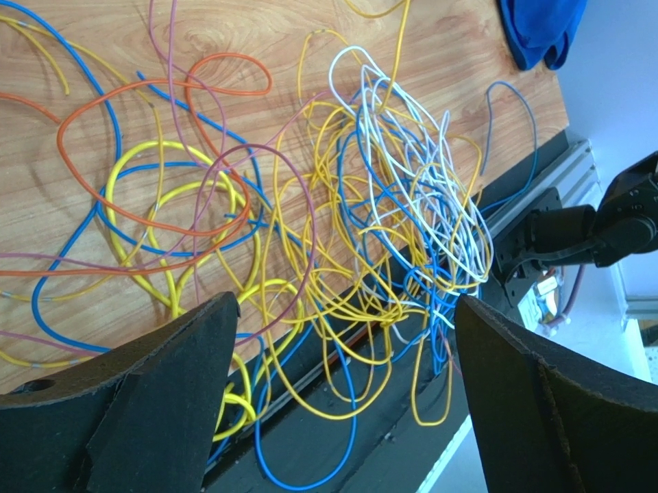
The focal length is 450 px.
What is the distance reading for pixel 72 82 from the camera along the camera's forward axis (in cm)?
19.8

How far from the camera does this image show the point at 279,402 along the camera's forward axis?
0.25 m

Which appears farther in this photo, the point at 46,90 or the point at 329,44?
the point at 329,44

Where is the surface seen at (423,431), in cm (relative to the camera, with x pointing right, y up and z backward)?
(7.1, -13.7, -32.6)

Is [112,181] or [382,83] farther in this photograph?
[382,83]

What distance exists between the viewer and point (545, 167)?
0.59m

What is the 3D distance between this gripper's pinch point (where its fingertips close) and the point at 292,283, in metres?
0.12

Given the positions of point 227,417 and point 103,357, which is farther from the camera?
point 227,417

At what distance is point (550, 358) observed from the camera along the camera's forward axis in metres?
0.09

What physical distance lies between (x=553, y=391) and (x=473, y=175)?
37.5 cm

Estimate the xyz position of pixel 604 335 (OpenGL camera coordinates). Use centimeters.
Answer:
(40.4, -13.0, -63.1)

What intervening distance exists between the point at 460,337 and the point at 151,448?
0.09 m

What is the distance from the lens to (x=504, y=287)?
0.43 metres

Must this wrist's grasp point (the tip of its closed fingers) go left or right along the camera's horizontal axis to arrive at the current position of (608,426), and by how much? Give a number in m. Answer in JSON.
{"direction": "right", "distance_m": 0.033}

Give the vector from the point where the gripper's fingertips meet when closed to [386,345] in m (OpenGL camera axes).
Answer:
(0.034, -0.047, -0.152)

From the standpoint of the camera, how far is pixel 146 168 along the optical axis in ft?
0.68

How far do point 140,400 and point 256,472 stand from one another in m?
0.18

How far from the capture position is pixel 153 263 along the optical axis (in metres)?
0.21

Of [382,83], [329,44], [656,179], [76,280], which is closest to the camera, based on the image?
[76,280]

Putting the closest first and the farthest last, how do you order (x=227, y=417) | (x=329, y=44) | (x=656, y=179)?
1. (x=227, y=417)
2. (x=329, y=44)
3. (x=656, y=179)

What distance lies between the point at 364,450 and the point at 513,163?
361 millimetres

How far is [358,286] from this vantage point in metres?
0.30

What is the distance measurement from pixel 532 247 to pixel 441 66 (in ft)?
0.69

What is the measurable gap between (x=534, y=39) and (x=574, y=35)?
0.488 ft

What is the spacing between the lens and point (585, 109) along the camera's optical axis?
0.67m

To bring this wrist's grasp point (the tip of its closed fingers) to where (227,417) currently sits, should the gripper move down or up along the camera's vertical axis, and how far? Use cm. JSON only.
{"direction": "down", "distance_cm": 6.7}

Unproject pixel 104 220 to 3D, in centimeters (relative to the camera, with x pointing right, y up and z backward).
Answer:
(-9.7, 1.1, -19.7)
